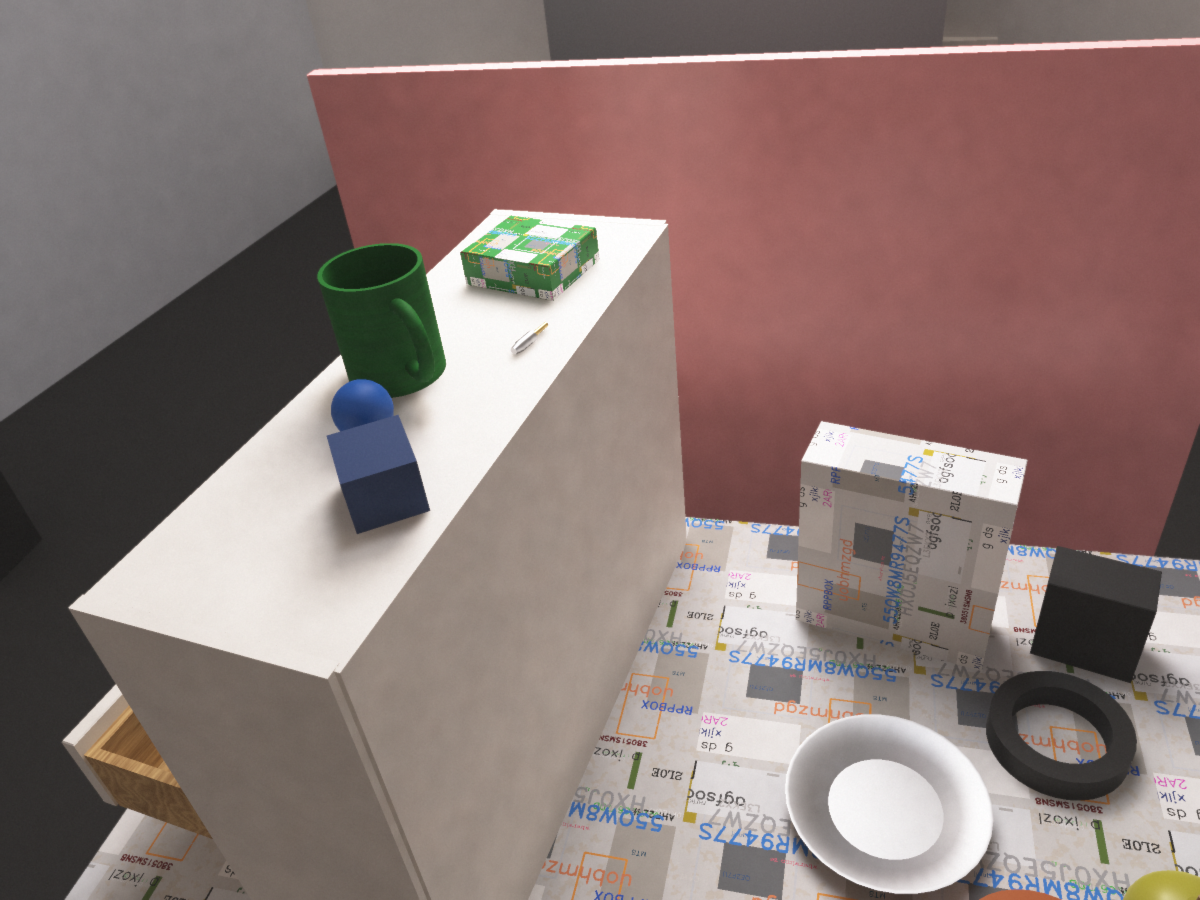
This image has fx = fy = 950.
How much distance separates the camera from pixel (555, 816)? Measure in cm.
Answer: 76.7
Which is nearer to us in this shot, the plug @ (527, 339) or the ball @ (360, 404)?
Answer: ball
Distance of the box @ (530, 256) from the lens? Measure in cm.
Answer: 72.4
